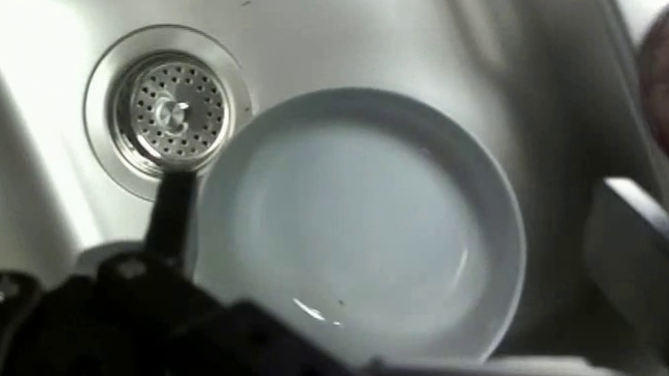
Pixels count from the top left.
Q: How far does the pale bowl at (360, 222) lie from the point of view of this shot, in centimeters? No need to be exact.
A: 44cm
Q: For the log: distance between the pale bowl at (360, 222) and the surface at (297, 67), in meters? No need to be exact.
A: 0.10m
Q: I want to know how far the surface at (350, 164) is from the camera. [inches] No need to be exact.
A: 17in
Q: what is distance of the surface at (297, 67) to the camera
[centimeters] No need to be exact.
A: 45cm
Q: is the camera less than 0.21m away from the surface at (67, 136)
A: no
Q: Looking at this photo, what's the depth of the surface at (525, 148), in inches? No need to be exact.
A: 17in
